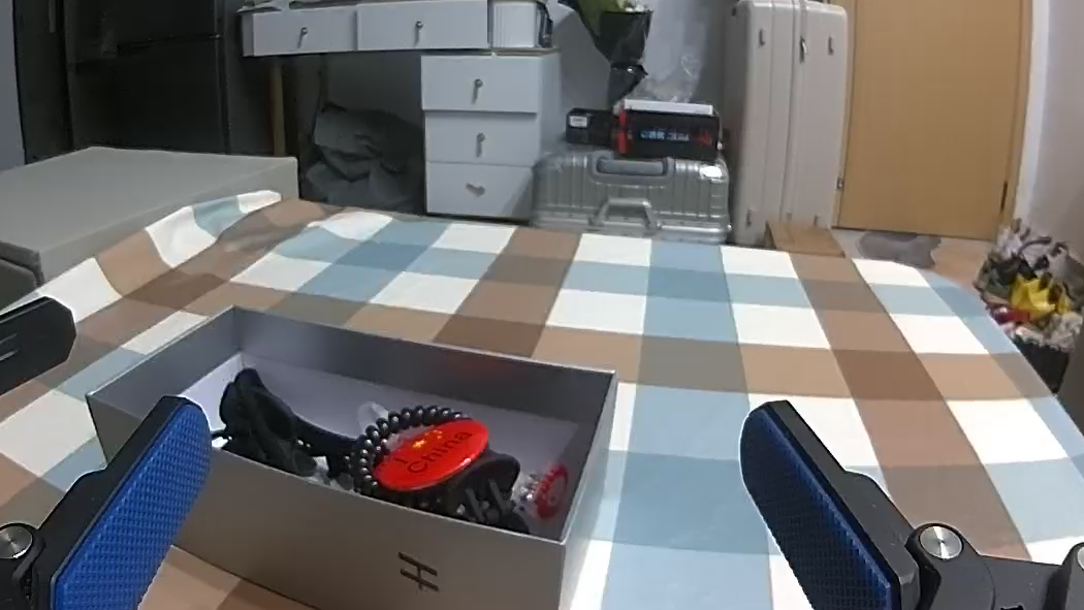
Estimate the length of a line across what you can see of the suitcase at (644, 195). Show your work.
Actual span ≈ 46.5 cm
Opposite edges: (533, 186), (728, 202)
Span in pixels = sqrt((728 - 533)^2 + (202 - 186)^2) = 196 px
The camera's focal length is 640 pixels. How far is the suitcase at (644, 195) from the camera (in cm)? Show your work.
Distance = focal length * actual span / span in pixels = 640 * 46.5 / 196 = 151.8 cm
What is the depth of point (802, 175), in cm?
152.3
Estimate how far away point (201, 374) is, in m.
0.267
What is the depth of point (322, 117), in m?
2.089
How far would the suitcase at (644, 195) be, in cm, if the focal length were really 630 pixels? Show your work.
Distance = focal length * actual span / span in pixels = 630 * 46.5 / 196 = 149.5 cm
